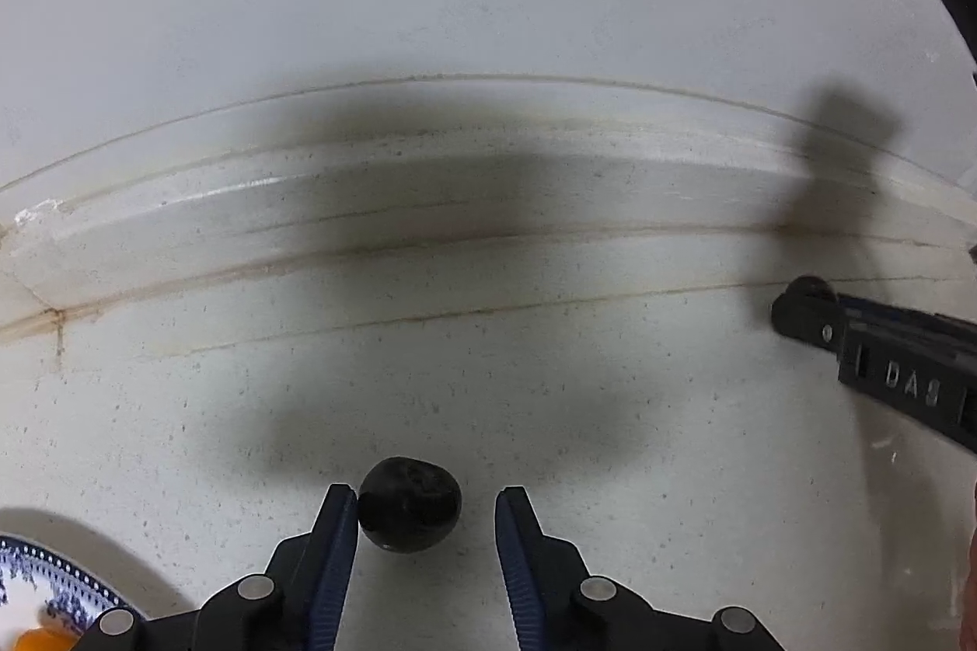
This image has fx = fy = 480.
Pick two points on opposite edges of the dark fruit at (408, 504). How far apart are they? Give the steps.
True span ≈ 2.4 cm
Endpoints: (401, 551), (416, 460)
Apparent span = √((416 − 401)² + (551 − 460)²) = 92 px
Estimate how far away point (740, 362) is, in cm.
16.3
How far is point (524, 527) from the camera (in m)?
0.094
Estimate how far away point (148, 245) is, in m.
0.135
